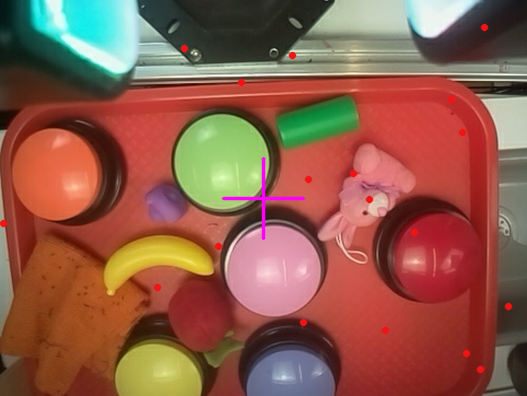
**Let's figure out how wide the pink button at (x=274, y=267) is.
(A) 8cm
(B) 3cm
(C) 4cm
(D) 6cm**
A

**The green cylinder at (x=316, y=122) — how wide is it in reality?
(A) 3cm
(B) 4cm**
A

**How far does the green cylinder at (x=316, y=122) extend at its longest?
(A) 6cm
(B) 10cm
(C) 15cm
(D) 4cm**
A

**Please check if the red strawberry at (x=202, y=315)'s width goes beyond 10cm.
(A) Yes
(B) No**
B

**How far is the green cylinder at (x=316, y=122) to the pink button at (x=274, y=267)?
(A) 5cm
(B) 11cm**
B

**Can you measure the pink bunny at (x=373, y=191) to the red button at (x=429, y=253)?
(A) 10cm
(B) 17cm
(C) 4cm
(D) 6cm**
D

